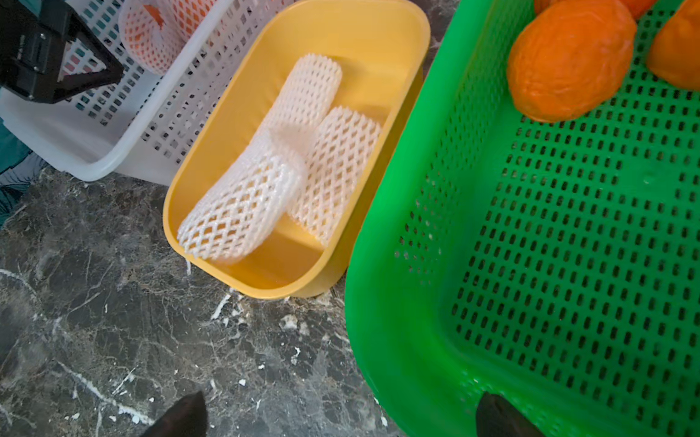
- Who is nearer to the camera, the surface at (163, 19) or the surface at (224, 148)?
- the surface at (224, 148)
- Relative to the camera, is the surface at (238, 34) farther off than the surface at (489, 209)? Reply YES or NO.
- YES
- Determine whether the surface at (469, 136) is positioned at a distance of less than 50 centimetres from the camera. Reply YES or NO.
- YES
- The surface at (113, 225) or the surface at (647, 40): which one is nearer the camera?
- the surface at (647, 40)
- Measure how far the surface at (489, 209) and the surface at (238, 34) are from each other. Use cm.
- 26.3 centimetres
